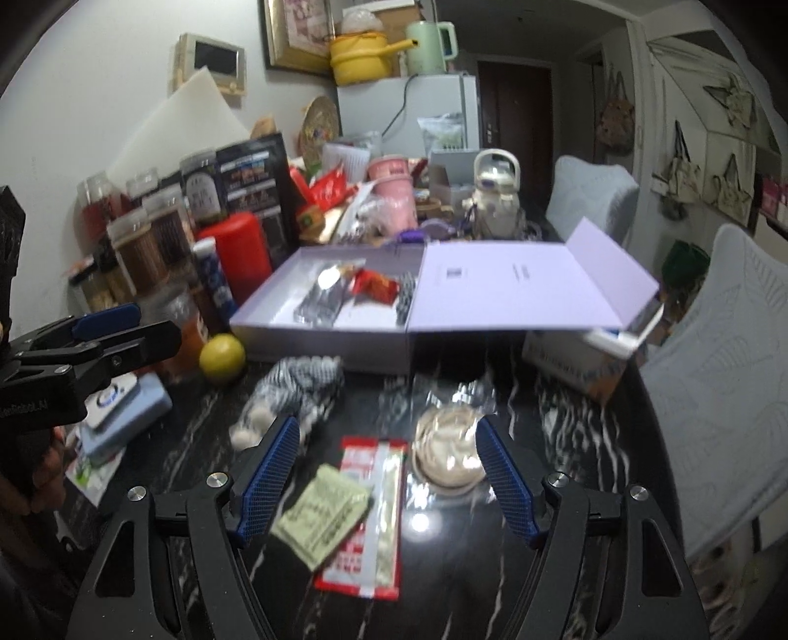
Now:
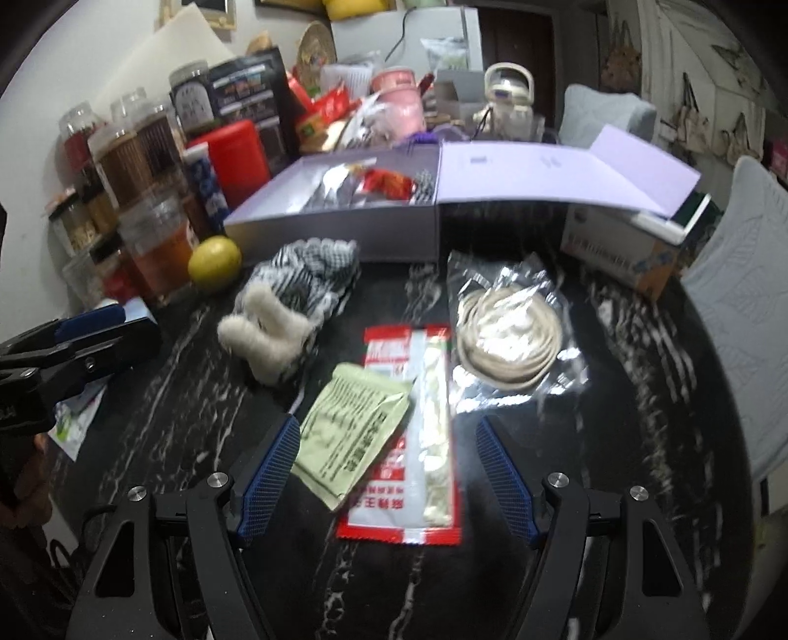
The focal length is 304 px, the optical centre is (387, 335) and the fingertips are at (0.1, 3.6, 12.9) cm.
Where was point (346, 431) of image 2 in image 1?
[323, 518]
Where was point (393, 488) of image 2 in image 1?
[354, 558]
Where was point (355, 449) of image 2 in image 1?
[329, 531]
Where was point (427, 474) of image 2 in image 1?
[378, 551]
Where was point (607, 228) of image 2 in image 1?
[561, 343]
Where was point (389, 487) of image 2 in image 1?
[352, 557]
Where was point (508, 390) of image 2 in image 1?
[447, 494]
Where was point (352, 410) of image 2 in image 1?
[328, 504]
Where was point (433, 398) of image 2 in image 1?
[388, 498]
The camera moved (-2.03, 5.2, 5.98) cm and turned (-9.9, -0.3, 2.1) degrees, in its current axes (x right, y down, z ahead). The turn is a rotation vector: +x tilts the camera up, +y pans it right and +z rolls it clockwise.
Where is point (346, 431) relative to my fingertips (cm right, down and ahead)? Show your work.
In image 1: (323, 518)
Lens distortion: too large to triangulate
Estimated depth ≈ 15.4 cm
Right of the camera ≈ -2.2 cm
Down from the camera ≈ 5.1 cm
From the fingertips = (right, down, depth) − fingertips = (-2.2, 5.1, 15.4) − (0.1, 3.6, 12.9) = (-2.3, 1.5, 2.5) cm
Would the fingertips close on that exact spot? no
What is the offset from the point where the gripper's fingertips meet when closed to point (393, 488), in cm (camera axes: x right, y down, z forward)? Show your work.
In image 1: (354, 558)
Lens distortion: too large to triangulate
Estimated depth ≈ 13.8 cm
Right of the camera ≈ 0.3 cm
Down from the camera ≈ 7.6 cm
From the fingertips = (right, down, depth) − fingertips = (0.3, 7.6, 13.8) − (0.1, 3.6, 12.9) = (0.2, 4.0, 0.9) cm
Would the fingertips close on that exact spot? no
